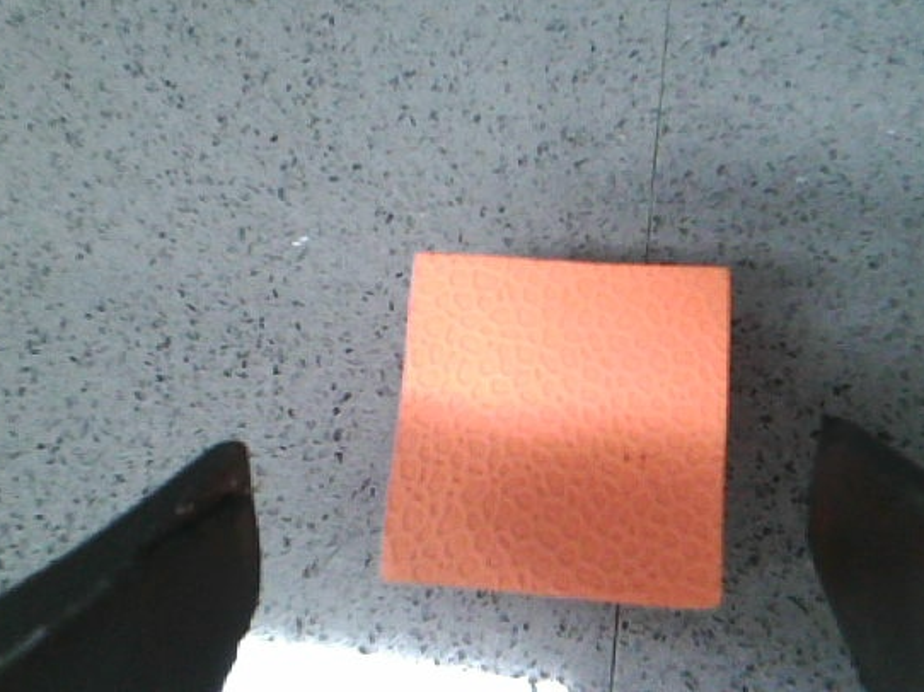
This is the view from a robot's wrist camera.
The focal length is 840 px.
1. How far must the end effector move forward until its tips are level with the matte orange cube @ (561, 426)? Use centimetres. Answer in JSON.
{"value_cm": 3.5}
